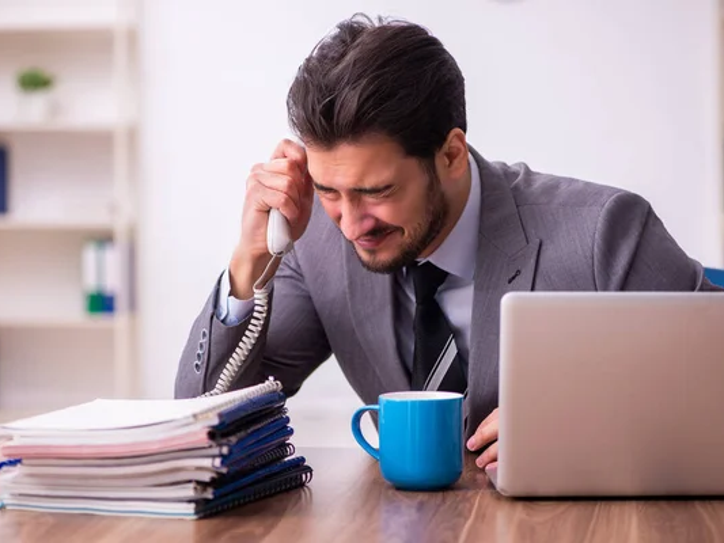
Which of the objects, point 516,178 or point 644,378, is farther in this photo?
point 516,178

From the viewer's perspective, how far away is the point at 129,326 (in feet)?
14.7

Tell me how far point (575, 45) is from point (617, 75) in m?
0.20

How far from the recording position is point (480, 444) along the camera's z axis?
1490 mm

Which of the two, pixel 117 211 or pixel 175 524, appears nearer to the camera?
pixel 175 524

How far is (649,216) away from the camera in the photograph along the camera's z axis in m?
1.89

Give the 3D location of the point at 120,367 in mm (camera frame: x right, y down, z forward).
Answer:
(-984, 390, 4428)

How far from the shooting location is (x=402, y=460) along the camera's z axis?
4.24 feet

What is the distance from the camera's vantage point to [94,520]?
3.84ft

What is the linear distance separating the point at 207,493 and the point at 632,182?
3.39 m

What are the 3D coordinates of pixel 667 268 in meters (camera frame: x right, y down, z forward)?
(0.51, -0.01, 1.83)

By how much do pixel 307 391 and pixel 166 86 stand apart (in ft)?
4.57

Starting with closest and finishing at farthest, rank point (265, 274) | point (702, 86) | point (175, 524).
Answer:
point (175, 524)
point (265, 274)
point (702, 86)

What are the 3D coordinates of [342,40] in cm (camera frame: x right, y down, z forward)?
(-3, -39, 186)

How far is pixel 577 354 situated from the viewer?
1.19 metres

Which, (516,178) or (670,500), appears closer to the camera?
(670,500)

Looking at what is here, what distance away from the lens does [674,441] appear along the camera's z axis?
47.6 inches

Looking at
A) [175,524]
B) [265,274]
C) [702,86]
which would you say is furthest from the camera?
[702,86]

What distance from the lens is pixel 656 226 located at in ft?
6.16

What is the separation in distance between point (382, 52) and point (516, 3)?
2.66m

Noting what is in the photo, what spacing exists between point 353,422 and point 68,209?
3.46m

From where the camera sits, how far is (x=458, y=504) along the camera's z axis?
4.04ft

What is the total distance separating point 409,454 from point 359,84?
0.73 m
